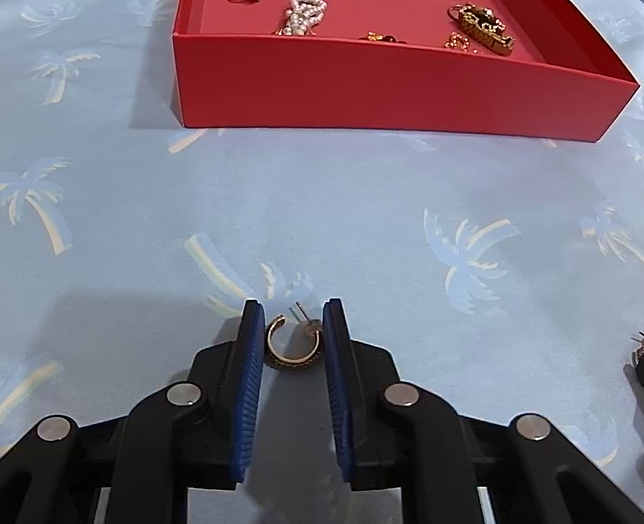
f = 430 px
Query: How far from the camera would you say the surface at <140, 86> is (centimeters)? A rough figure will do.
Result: 19
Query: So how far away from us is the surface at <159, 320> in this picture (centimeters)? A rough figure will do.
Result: 13
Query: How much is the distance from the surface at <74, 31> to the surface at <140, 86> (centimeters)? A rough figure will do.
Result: 9
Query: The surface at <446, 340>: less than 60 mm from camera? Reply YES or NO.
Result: NO
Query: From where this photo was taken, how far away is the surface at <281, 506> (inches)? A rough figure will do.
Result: 4
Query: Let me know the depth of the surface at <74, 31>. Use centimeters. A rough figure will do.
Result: 21
